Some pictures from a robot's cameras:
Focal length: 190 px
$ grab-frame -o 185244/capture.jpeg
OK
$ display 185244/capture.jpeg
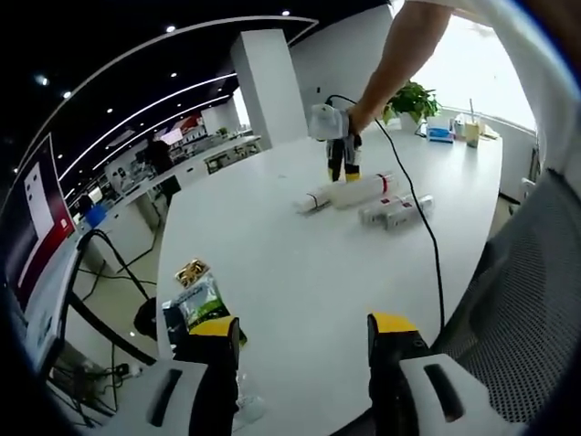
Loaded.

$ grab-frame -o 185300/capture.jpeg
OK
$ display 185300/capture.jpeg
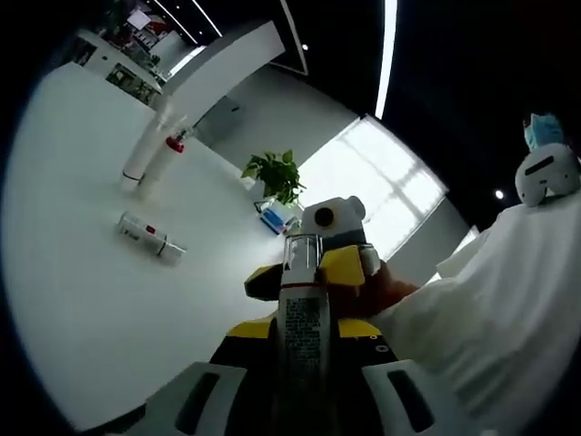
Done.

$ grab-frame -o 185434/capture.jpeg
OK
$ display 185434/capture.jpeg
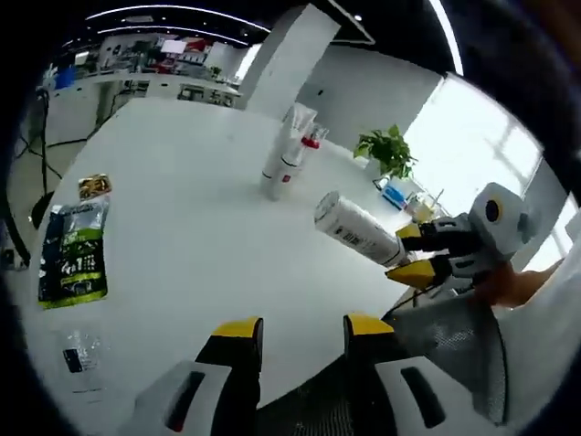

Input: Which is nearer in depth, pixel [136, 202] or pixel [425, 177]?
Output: pixel [136, 202]
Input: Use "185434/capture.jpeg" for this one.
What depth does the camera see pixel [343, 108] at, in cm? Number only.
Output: 264.2
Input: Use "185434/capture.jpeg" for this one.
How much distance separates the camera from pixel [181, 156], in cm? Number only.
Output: 34.4
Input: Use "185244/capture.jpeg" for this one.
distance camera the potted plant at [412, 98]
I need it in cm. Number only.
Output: 77.5
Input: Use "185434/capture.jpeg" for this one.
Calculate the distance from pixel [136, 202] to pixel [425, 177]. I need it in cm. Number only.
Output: 268.5
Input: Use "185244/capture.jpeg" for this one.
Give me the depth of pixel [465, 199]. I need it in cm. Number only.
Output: 29.1
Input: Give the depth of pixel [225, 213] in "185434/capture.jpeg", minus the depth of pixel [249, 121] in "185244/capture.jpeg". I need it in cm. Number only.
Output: -257.8
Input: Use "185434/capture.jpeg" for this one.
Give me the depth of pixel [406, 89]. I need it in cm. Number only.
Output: 192.4
